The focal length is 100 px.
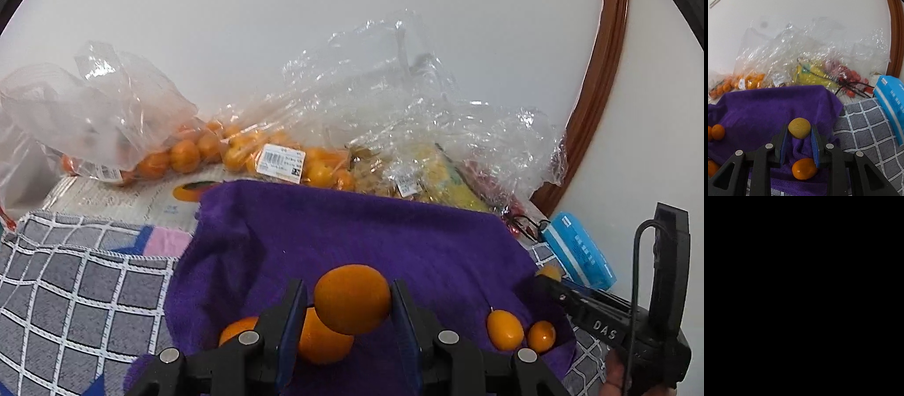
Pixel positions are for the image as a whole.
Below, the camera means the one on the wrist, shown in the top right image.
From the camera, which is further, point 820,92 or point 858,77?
point 858,77

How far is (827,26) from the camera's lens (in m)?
0.177

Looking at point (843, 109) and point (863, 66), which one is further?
point (863, 66)

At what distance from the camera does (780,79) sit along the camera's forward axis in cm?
28.0

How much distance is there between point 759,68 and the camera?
12.33 inches

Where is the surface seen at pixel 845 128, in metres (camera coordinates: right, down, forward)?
(0.077, 0.058, 0.173)

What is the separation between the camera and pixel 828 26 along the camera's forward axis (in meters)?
0.178

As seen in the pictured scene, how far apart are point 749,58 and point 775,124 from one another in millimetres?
264

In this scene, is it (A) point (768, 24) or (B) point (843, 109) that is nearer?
(B) point (843, 109)

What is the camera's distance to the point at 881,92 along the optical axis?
0.608ft

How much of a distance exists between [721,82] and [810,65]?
15.33 inches

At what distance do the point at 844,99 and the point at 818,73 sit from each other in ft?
0.317

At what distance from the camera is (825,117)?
0.505 ft

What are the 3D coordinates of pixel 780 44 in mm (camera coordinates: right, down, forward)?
(-80, -173, 281)

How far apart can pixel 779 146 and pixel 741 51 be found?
0.354 metres

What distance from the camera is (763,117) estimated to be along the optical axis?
21.4cm

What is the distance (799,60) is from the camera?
0.895 feet

